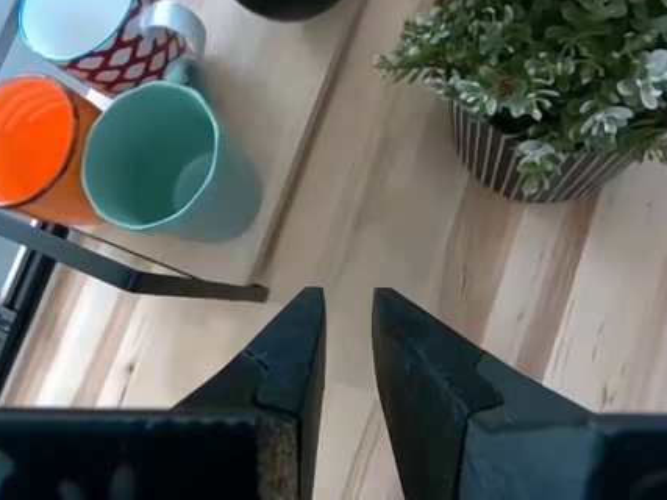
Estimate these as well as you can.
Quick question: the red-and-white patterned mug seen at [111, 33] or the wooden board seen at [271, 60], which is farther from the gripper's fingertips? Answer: wooden board
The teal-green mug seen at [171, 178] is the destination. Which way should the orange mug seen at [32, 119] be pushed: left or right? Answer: right
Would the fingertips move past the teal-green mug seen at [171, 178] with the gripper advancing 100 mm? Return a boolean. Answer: False
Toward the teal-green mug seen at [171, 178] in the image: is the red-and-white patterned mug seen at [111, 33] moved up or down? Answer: down
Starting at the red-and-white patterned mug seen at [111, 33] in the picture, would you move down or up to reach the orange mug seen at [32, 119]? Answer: down
